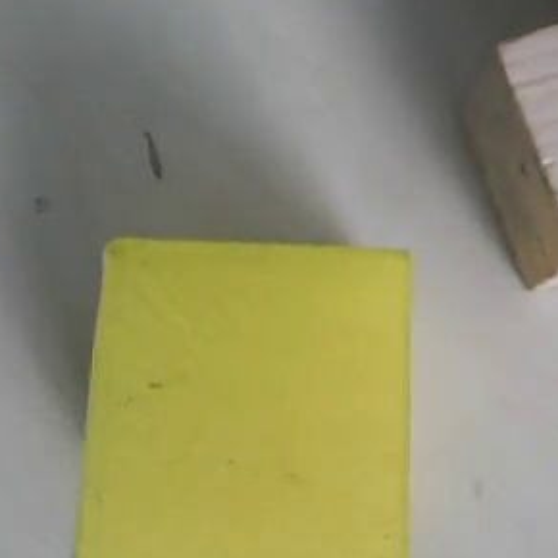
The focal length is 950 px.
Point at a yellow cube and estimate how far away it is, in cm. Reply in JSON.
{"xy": [249, 445], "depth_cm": 17.4}
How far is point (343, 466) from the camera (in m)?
0.17
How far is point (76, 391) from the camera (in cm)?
24.1
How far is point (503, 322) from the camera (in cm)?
23.7
